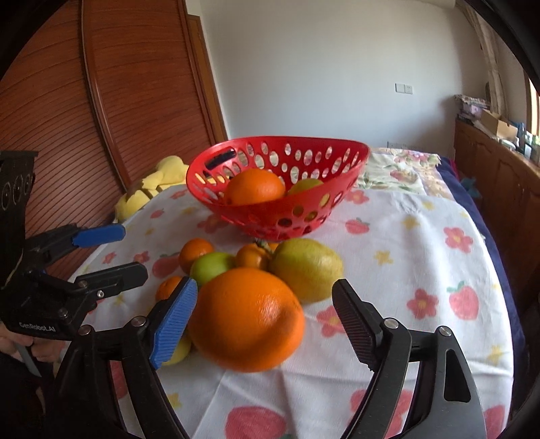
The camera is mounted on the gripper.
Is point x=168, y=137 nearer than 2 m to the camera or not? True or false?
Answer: true
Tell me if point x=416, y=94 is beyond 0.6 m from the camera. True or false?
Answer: true
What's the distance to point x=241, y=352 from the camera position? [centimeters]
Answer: Roughly 10.7 cm from the viewpoint.
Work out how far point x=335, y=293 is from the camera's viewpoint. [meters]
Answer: Somewhere near 0.108 m.
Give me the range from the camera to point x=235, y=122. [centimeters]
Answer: Point x=235, y=122 sits about 213.7 cm away.
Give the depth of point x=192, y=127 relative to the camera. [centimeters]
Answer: Close to 109.3 cm.
